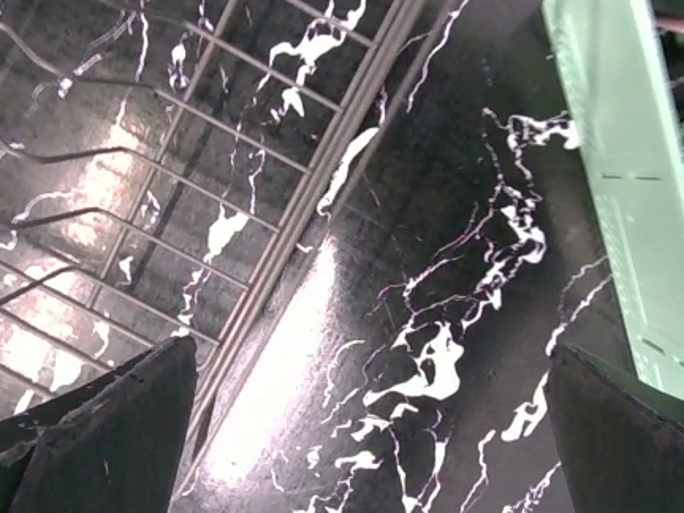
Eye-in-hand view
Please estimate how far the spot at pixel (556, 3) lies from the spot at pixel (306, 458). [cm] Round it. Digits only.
25
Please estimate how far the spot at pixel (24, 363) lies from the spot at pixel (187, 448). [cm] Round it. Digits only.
9
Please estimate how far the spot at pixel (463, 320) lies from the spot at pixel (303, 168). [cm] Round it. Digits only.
11
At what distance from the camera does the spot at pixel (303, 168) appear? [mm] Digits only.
299
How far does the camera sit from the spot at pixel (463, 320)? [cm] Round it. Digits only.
31
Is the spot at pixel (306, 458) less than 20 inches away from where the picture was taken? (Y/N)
Y.
